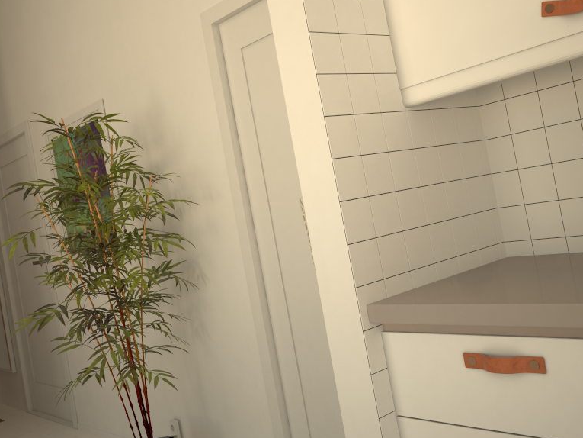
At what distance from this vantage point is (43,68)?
4.06 meters

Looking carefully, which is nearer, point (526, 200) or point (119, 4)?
point (526, 200)

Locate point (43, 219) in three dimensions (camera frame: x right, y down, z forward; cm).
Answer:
(-161, 0, 436)

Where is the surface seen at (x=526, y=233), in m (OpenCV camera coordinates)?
(0.64, 0.04, 1.85)

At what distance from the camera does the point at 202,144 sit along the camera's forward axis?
2920 millimetres

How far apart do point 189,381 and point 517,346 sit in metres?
2.26

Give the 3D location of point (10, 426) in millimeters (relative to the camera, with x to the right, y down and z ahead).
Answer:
(-1977, 1452, 4769)

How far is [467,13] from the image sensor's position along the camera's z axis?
1504mm

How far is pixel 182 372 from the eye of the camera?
10.9 ft

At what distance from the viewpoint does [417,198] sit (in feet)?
5.49

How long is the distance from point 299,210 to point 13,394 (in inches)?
148

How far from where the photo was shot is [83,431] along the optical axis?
4.32m

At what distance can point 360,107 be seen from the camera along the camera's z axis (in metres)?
1.57

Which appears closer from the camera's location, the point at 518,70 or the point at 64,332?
the point at 518,70

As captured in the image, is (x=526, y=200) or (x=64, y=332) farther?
(x=64, y=332)

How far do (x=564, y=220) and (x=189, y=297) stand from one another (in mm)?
1873

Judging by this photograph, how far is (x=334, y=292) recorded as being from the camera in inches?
61.1

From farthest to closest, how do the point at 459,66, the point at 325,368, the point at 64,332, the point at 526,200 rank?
the point at 64,332 → the point at 325,368 → the point at 526,200 → the point at 459,66

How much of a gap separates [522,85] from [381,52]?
42 centimetres

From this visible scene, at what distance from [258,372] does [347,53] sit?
1.67 m

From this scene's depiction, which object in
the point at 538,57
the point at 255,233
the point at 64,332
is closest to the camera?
the point at 538,57

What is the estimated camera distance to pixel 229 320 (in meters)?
2.96

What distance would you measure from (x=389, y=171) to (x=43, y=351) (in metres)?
3.89
